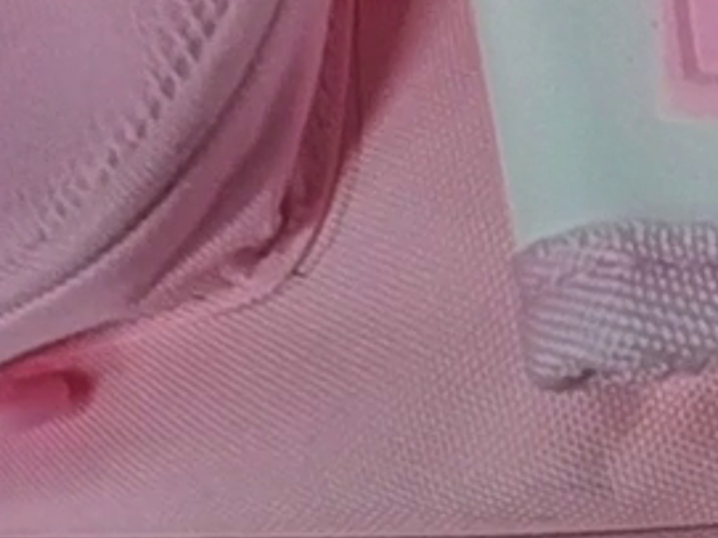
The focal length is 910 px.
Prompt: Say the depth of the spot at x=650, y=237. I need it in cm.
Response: About 7.4 centimetres.

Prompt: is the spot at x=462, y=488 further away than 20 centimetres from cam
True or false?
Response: False.

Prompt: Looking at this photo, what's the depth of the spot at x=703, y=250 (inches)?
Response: About 2.9 inches.

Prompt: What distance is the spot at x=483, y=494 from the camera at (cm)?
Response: About 9.2 centimetres.

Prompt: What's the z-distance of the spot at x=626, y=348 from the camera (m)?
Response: About 0.074 metres.

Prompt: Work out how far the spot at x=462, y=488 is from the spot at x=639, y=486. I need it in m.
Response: About 0.019 metres.

